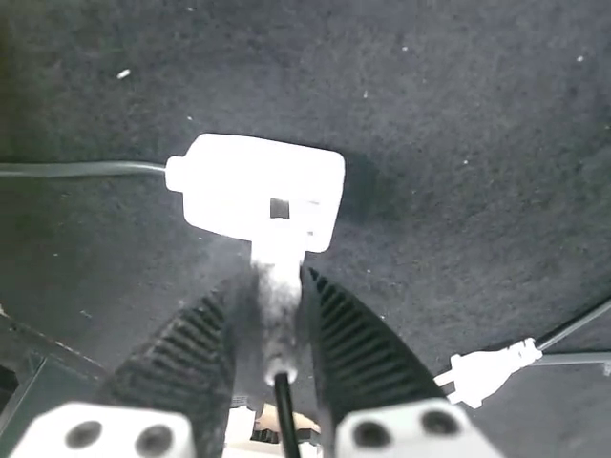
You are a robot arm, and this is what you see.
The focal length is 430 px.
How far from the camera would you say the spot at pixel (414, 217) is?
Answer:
Along the camera's viewing axis, the spot at pixel (414, 217) is 15.5 cm out.
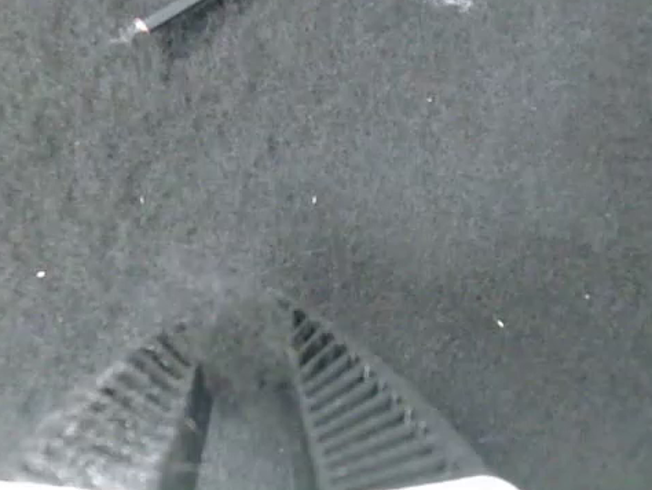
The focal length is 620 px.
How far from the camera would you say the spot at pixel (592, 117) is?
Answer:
Along the camera's viewing axis, the spot at pixel (592, 117) is 14.1 cm out.
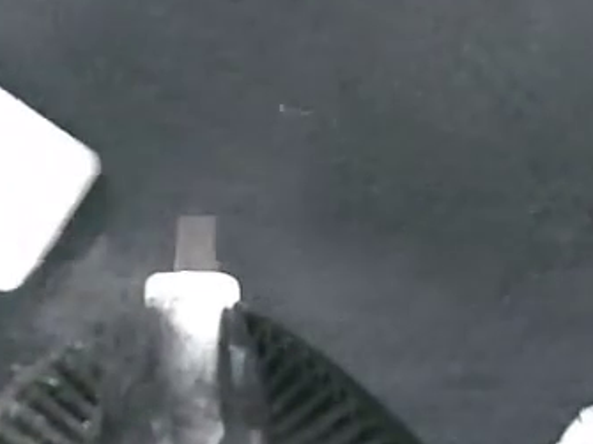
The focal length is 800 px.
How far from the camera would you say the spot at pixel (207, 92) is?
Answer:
Along the camera's viewing axis, the spot at pixel (207, 92) is 15.6 cm out.
